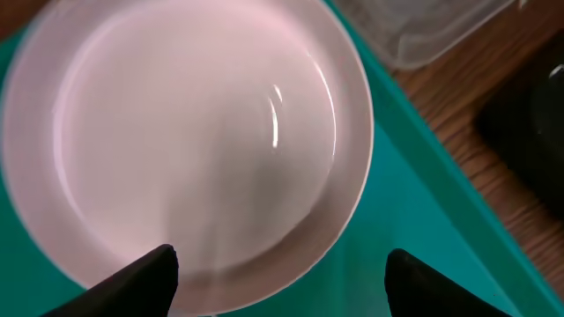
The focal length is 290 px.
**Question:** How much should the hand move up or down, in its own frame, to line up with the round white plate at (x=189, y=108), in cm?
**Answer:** 2.5 cm up

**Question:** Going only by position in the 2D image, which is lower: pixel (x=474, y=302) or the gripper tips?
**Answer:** pixel (x=474, y=302)

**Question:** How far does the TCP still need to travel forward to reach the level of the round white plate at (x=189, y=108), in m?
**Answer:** 0.092 m

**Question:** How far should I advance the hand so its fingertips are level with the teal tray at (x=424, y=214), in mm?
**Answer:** 65 mm

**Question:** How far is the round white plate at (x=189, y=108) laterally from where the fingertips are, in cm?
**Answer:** 5.4 cm to the left

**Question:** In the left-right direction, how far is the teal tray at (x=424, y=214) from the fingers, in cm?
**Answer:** 8.3 cm to the right

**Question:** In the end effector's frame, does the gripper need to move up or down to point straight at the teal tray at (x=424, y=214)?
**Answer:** down

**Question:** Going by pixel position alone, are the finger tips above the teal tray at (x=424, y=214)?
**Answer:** no

